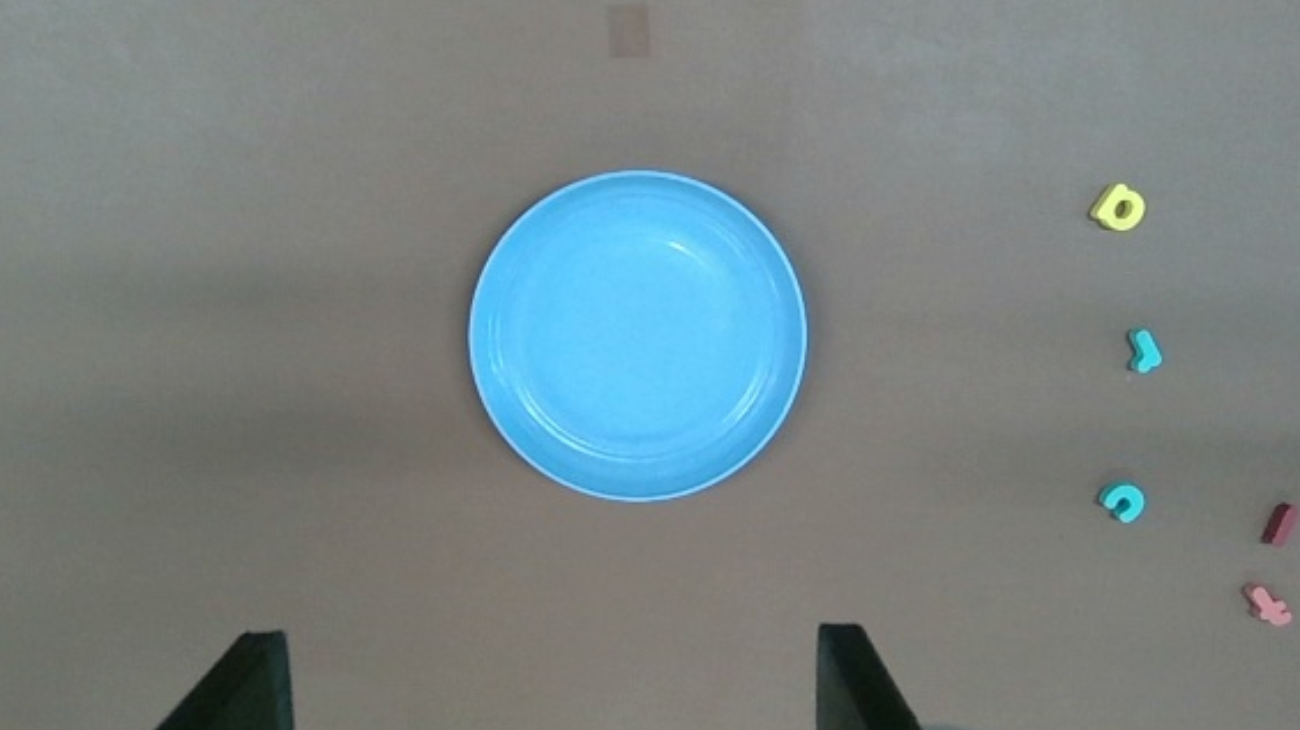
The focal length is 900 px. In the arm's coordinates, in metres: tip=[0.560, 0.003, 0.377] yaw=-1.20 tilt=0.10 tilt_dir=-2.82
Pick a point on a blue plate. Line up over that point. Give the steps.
Blue plate: at (637, 314)
Spot straight below the gripper: (601, 298)
Offset right in the picture: about 0.022 m
Offset up in the picture: about -0.011 m
Picture right, in the arm's axes = (cos(yaw), sin(yaw)) = (cos(-1.20), sin(-1.20)) = (0.362, -0.932)
Picture up, in the arm's axes = (-sin(yaw), cos(yaw)) = (0.932, 0.362)
Move = offset right * picture right + offset up * picture up = 0.022 * (0.362, -0.932) + (-0.011) * (0.932, 0.362) = (-0.002, -0.024) m
Goal = tip + move = (0.560, 0.003) + (-0.002, -0.024) = (0.558, -0.021) m
Distance to move = sqrt((-0.002)^2 + (-0.024)^2) = 0.024 m
Lined up before the move (within 0.02 m)? 0.024 >= 0.02, so no
